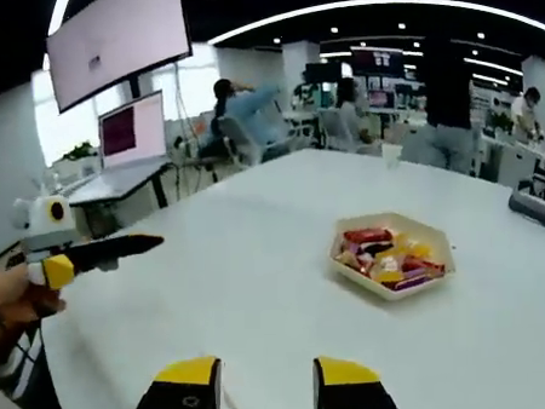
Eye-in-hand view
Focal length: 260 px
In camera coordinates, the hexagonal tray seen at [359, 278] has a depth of 31.9cm.
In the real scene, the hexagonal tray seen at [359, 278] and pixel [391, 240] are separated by 13.4cm, point to point.
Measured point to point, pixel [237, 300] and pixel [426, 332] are 25.8cm apart.
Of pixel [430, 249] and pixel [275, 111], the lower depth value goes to pixel [430, 249].
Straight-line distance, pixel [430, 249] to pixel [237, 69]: 606.1cm.
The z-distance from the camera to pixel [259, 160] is 196.5cm.
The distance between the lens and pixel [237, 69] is 537.3cm.
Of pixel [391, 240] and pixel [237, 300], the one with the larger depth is pixel [391, 240].
